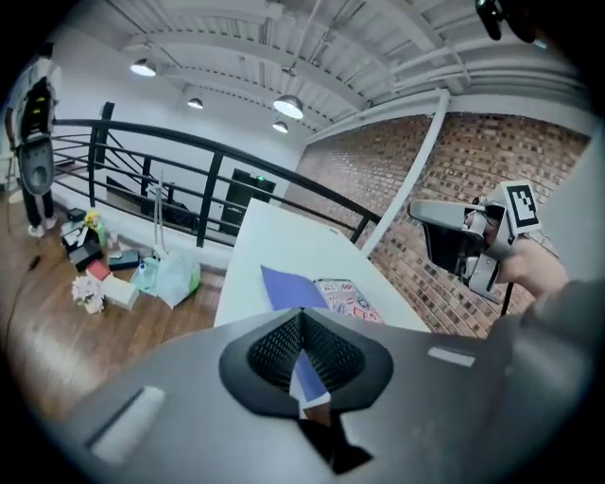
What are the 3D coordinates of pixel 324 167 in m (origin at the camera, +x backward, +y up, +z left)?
(-3.115, 1.688, -0.491)

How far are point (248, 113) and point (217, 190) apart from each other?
3.19 metres

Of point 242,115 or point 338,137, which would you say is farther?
point 242,115

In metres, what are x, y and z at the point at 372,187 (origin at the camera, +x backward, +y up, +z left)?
(-1.635, 0.657, -0.869)

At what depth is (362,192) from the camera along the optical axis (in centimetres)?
179.0

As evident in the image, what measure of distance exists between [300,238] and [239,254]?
11.04 inches

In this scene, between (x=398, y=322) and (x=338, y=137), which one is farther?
(x=338, y=137)

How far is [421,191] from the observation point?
1047 mm

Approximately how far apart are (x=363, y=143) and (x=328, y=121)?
2.64 metres

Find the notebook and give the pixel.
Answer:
[295,286]

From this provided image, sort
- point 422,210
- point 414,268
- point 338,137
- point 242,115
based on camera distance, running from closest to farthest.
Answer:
point 422,210, point 414,268, point 338,137, point 242,115

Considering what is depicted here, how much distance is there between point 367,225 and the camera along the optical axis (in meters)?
1.58

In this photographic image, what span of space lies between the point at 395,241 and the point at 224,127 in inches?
245.37

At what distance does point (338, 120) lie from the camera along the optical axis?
335.2 cm

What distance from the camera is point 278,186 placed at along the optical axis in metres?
6.15

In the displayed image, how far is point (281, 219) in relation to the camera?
25.89 inches

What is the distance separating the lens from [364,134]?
2022 millimetres

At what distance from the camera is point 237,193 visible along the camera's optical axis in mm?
5638
